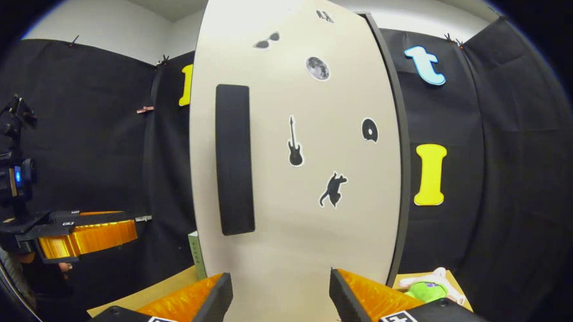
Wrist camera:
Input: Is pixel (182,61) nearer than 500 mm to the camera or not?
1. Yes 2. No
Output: 2.
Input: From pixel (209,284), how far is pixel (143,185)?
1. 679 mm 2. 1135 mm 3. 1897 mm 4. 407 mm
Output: 2.
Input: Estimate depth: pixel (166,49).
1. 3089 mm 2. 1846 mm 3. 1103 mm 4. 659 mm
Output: 3.
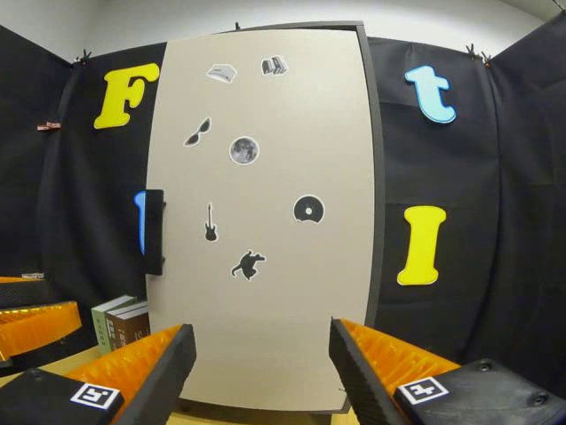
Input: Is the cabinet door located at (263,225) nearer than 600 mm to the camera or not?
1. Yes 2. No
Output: 1.
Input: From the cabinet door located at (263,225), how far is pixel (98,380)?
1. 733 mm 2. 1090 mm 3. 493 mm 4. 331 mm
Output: 4.
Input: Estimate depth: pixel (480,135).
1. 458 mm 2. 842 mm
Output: 2.
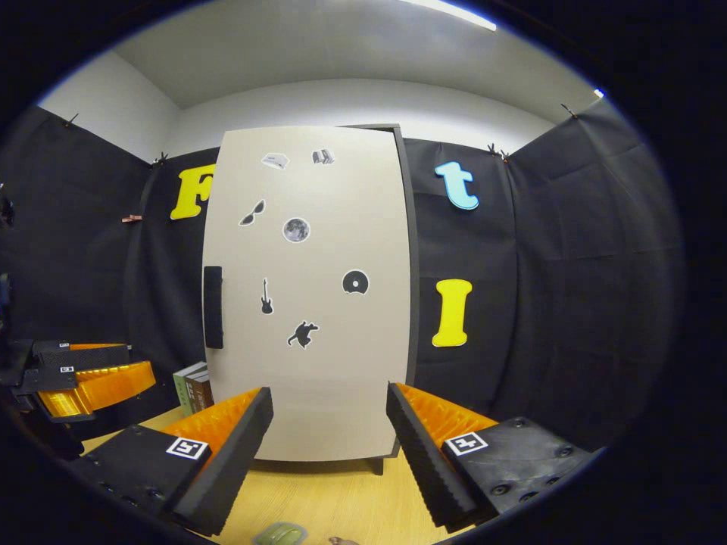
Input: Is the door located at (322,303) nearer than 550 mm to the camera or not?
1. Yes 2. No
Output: 1.
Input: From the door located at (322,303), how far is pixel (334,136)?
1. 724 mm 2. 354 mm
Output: 2.
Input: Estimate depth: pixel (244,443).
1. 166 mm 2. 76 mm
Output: 2.
